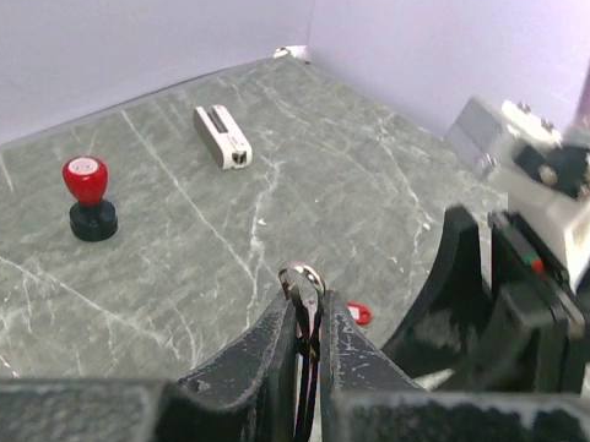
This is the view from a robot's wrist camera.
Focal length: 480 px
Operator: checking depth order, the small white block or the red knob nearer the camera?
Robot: It's the red knob.
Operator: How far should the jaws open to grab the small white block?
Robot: 4.3 cm or so.
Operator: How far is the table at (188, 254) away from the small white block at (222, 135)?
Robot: Roughly 16.9 cm.
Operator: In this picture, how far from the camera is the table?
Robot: Somewhere near 46.4 cm.
